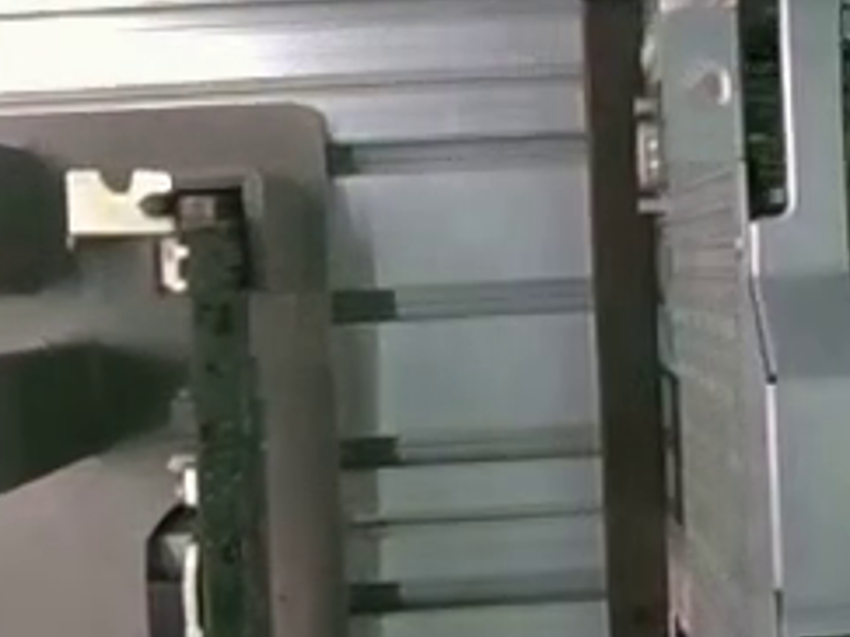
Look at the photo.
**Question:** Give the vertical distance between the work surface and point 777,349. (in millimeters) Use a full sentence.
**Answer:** Measured up from the work surface, point 777,349 is at 163mm.

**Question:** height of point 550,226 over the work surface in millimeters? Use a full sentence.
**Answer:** Measured up from the work surface, point 550,226 is at 0mm.

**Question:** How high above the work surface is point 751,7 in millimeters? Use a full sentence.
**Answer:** Measured up from the work surface, point 751,7 is at 151mm.

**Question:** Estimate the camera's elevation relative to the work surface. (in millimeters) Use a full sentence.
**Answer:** The lens's height over the work surface is 374mm.

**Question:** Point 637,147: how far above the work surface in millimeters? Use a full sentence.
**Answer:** Measured up from the work surface, point 637,147 is at 18mm.

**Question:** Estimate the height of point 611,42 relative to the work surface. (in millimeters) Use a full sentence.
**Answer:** Relative to the work surface, the height of point 611,42 is 17mm.

